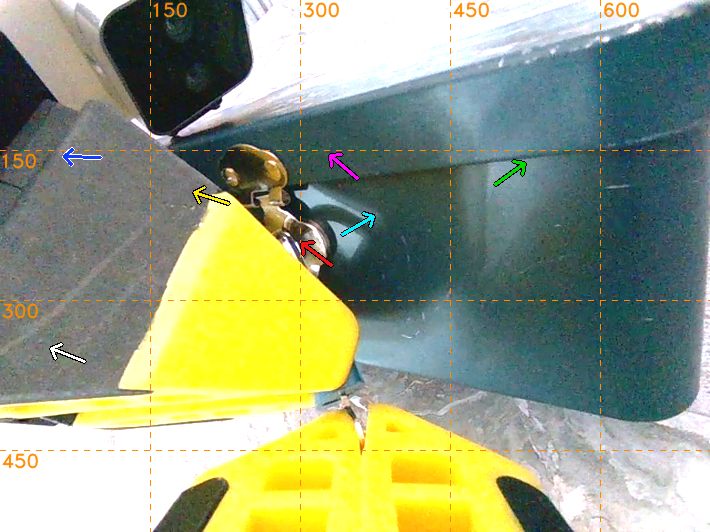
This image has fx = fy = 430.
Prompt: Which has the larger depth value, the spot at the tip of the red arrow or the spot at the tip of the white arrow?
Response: The spot at the tip of the red arrow.

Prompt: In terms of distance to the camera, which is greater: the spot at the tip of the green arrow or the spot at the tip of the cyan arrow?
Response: The spot at the tip of the cyan arrow.

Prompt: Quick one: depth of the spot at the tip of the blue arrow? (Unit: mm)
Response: 66 mm.

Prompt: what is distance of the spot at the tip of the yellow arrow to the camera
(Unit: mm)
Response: 72 mm.

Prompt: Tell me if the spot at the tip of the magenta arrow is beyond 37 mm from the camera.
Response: Yes.

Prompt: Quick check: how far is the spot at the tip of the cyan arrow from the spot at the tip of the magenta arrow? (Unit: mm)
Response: 17 mm.

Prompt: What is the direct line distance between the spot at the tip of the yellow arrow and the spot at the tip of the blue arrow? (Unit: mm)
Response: 19 mm.

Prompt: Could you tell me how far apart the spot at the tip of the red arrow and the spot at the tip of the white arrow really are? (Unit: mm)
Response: 54 mm.

